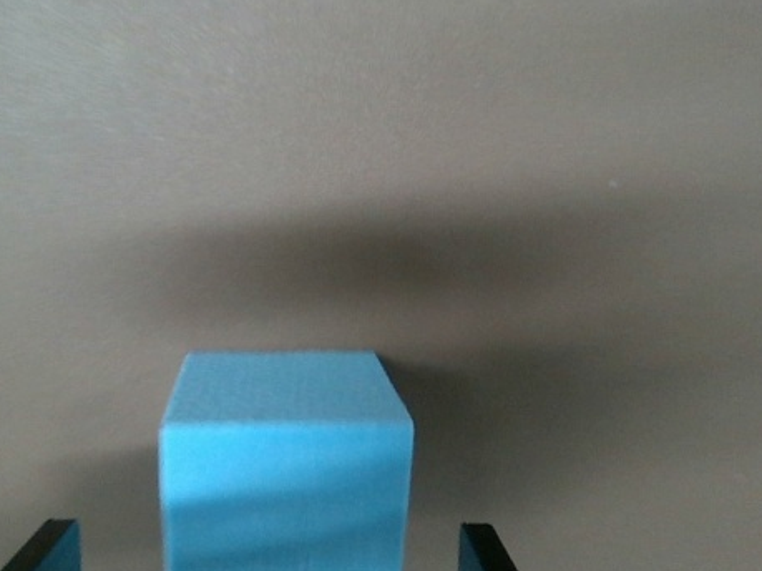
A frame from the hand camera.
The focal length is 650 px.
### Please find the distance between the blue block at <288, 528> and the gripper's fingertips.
Distance is 2.3 centimetres.

